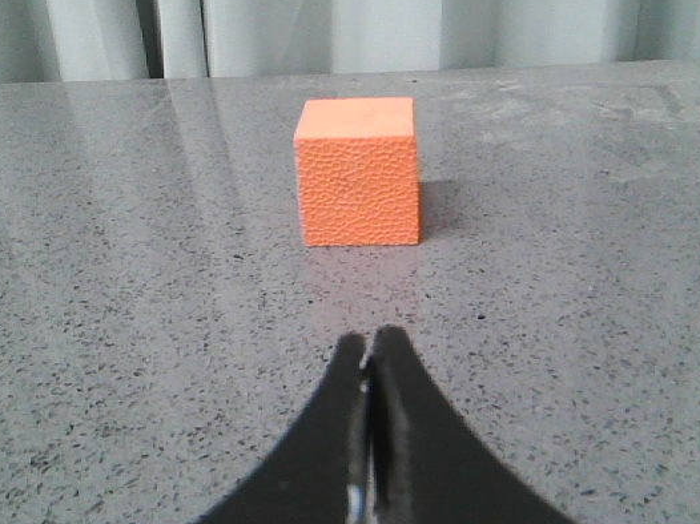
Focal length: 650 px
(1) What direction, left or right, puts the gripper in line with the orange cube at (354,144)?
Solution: Left!
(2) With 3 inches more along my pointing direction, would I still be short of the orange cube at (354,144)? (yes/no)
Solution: yes
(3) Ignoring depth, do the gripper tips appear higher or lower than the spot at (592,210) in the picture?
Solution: Lower
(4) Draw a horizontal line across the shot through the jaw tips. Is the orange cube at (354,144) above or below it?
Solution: Above
